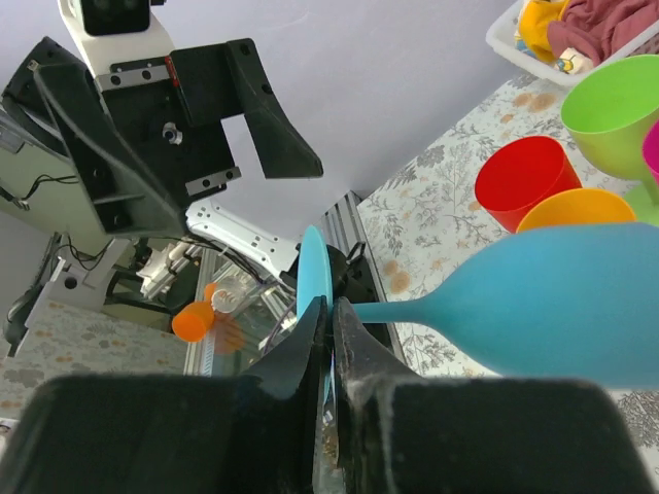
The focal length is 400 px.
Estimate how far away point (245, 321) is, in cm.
91.2
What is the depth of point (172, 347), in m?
2.478
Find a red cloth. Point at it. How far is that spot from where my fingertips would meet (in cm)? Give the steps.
Where the fingertips would meet: pixel (331, 302), depth ≈ 14.9 cm
Red cloth: pixel (595, 28), depth ≈ 48.6 cm
Ahead = object depth - fingertip depth = 48.6 - 14.9 = 33.7 cm
Right of the fingertips ≈ 32.1 cm
Down from the fingertips ≈ -29.1 cm
Total distance = √(ahead² + right² + down²) = √(33.7² + 32.1² + (-29.1)²) = 54.9 cm
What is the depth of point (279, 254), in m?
0.567
